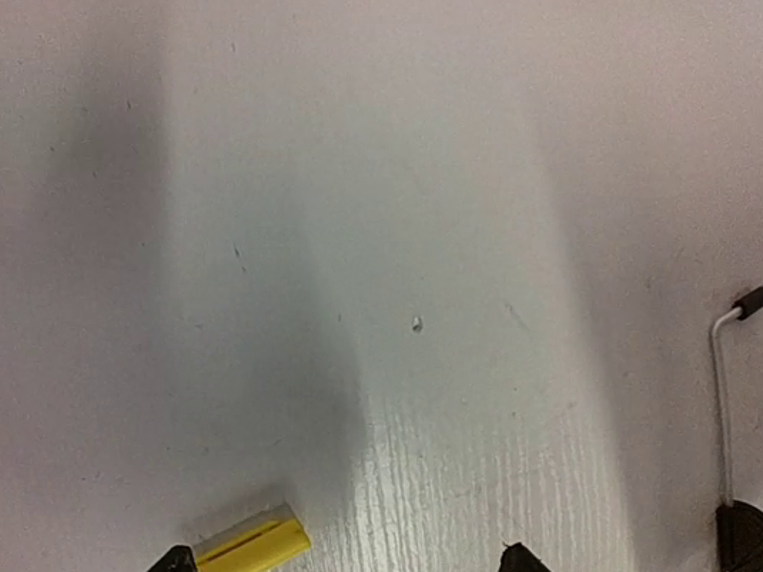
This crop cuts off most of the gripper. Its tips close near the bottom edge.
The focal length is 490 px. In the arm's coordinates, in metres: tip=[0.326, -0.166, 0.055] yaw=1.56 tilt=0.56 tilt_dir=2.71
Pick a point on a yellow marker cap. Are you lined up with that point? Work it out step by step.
Yellow marker cap: at (250, 549)
Where the gripper would land: (312, 495)
Error right in the image ≈ -0.021 m
Error up in the image ≈ -0.016 m
Image right, in the arm's axes = (cos(yaw), sin(yaw)) = (cos(1.56), sin(1.56)) = (0.011, 1.000)
Image up, in the arm's axes = (-sin(yaw), cos(yaw)) = (-1.000, 0.011)
Move = error right × image right + error up × image up = -0.021 × (0.011, 1.000) + (-0.016) × (-1.000, 0.011) = (0.016, -0.021) m
Goal = tip + move = (0.326, -0.166) + (0.016, -0.021) = (0.342, -0.187) m
Distance to move = √(0.016² + (-0.021)²) = 0.026 m
Lined up (within 0.02 m)? 0.026 ≥ 0.02, so no
